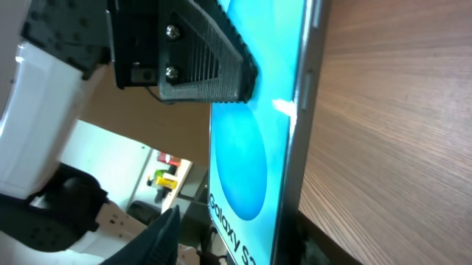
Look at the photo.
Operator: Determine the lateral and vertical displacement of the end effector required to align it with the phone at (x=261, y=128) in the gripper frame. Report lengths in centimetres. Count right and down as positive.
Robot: 1.0, -3.8
